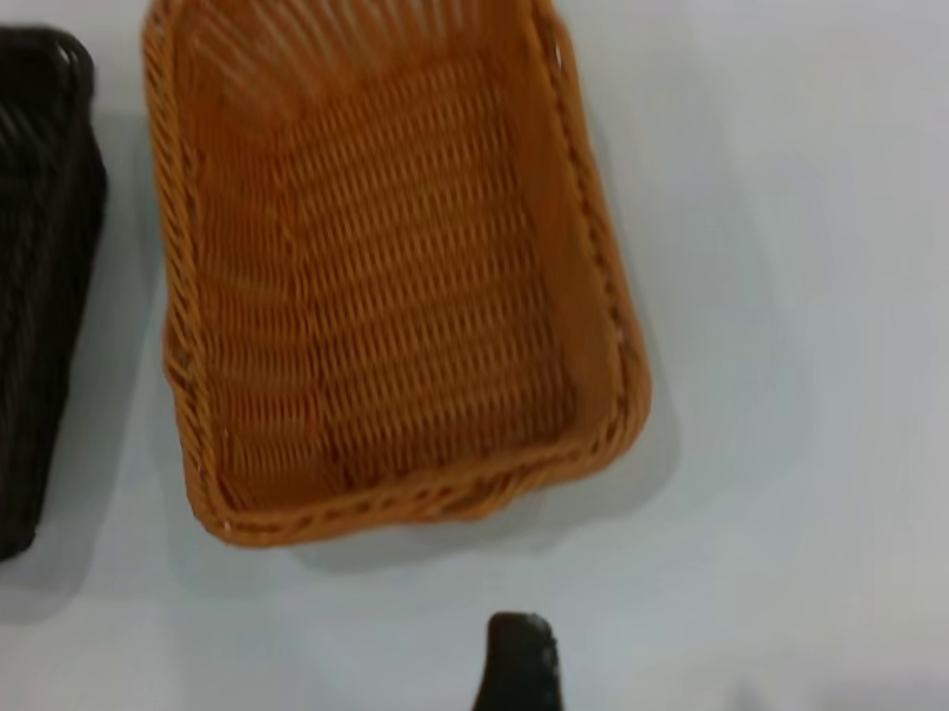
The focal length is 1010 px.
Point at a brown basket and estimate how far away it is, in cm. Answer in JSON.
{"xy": [403, 340], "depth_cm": 49.2}
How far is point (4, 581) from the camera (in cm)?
53.2
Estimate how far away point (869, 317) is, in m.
0.440
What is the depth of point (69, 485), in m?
0.535
